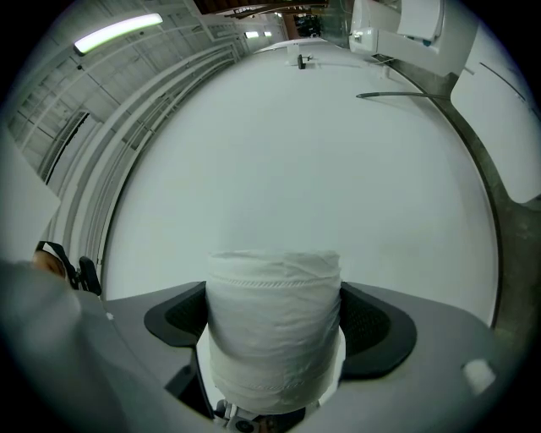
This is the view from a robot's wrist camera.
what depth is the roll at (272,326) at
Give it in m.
Roughly 0.065 m.
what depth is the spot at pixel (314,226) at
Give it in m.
Roughly 0.255 m.
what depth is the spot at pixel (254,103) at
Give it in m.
Roughly 0.365 m.
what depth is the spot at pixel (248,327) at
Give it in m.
Roughly 0.067 m.
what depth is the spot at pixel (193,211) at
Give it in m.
Roughly 0.322 m.
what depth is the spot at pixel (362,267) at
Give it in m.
Roughly 0.216 m.
